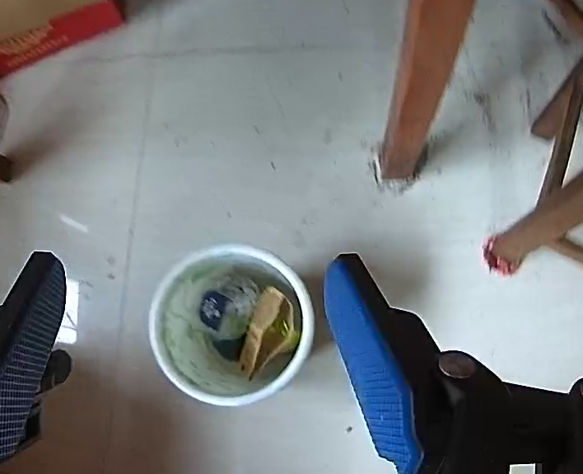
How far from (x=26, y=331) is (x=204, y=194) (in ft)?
2.196

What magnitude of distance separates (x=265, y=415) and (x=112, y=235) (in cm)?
35.6

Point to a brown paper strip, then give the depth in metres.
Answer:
(261,328), 0.631 metres

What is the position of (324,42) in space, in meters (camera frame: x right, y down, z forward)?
(0.060, -0.311, 0.780)

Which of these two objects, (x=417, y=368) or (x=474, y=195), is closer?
(x=417, y=368)

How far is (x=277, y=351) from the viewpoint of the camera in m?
0.642

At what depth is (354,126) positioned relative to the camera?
0.750 metres

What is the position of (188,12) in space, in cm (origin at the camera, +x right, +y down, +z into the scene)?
(-17.3, -39.0, 80.8)

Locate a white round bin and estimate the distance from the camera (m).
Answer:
[173,353], 0.563 m

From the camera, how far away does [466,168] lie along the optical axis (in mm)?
727

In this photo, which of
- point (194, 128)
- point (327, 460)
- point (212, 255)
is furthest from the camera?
point (194, 128)

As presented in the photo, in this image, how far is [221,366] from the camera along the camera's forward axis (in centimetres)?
62.2

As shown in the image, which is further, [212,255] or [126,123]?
[126,123]

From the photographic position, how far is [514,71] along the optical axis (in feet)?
2.452

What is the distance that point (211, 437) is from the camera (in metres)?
0.682

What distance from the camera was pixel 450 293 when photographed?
2.290 ft

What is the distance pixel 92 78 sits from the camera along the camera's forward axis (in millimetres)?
799

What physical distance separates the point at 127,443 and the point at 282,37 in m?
0.686

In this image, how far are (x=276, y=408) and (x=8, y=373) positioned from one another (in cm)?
64.5
